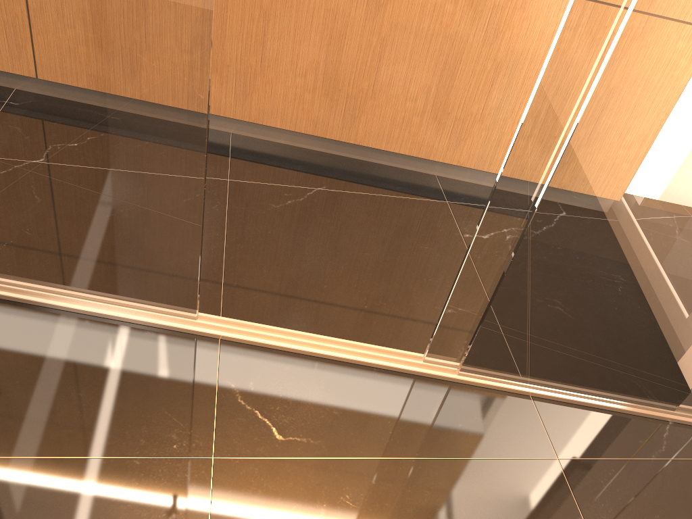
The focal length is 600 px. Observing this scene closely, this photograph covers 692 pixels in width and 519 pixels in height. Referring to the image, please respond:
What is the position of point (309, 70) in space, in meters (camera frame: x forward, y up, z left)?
(2.61, 0.82, 0.16)

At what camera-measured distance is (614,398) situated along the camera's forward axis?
195cm

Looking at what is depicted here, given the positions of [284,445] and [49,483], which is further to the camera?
[284,445]

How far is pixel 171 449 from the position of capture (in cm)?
156

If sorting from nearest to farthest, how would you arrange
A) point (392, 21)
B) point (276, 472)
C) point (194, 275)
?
1. point (276, 472)
2. point (194, 275)
3. point (392, 21)

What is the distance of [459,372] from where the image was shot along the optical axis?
1.92 m

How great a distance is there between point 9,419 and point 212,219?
40.8 inches

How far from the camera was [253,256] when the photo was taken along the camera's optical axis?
7.27ft

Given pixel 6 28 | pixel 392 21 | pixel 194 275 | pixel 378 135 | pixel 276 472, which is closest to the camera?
pixel 6 28

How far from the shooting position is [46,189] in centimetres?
162

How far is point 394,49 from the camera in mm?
2534

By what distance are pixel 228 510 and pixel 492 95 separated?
2001 mm

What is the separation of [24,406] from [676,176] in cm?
174

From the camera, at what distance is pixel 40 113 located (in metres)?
1.48

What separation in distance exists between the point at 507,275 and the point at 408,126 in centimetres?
128

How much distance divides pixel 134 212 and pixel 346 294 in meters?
0.81

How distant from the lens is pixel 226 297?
203cm

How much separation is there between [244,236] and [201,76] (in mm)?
963

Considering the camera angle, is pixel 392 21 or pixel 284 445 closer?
pixel 284 445

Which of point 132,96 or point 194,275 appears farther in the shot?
point 194,275

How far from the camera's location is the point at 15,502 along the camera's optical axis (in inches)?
54.5

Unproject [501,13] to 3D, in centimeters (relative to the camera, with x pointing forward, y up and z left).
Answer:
(242, 99, -63)

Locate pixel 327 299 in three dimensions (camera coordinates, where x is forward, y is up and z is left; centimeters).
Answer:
(212, -14, 7)
